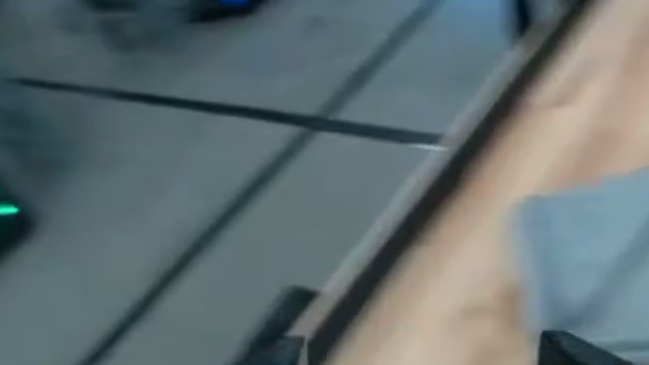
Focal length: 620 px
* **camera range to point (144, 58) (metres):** 3.58
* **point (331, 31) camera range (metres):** 2.98
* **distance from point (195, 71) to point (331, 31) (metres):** 0.72
